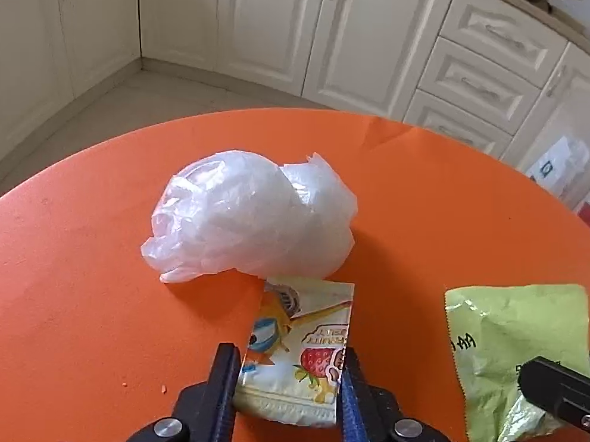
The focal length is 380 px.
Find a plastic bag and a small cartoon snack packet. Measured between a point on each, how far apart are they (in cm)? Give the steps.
Plastic bag: at (234, 209), depth ≈ 12.4 cm
Small cartoon snack packet: at (290, 375), depth ≈ 11.2 cm
Offset in the image plane ≈ 5.5 cm
Depth offset = 12.4 - 11.2 = 1.2 cm
Distance = √(offset in the image plane² + depth offset²) = √(5.5² + 1.2²) = 5.6 cm
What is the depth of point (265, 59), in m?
1.249
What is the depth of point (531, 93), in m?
0.928
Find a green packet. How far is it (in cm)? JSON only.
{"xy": [499, 330], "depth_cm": 14.2}
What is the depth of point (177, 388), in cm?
13.7
